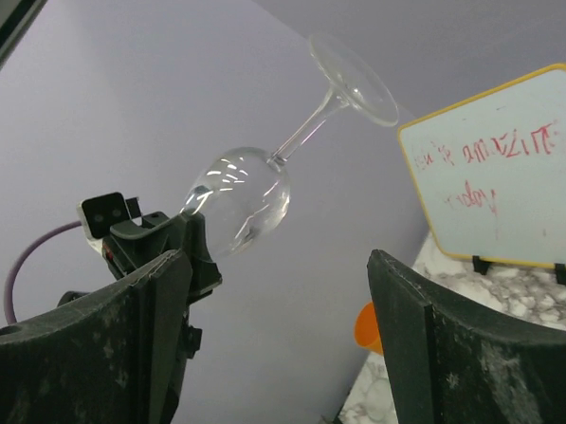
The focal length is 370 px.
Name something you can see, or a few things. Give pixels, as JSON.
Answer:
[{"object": "wine glass", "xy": [243, 195]}]

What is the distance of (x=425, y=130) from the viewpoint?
0.666m

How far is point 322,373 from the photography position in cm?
85.3

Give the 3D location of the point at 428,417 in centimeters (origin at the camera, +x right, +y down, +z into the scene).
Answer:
(3.3, 4.7, 8.4)

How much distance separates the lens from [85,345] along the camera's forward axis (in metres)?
0.076

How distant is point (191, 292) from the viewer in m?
0.314

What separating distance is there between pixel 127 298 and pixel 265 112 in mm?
748

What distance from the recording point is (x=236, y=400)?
0.797 meters

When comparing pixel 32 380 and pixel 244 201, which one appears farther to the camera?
pixel 244 201

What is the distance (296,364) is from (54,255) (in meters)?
0.545

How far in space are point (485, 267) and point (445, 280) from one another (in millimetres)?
103

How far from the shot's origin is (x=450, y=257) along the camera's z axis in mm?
769

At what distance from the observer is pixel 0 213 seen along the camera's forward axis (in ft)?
2.206

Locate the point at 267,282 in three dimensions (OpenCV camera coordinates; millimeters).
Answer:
(-33, 153, 811)

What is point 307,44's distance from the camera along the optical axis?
82.9cm

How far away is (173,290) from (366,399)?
0.770m

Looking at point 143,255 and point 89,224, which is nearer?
point 143,255

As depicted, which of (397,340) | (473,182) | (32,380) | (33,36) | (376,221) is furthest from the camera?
(376,221)
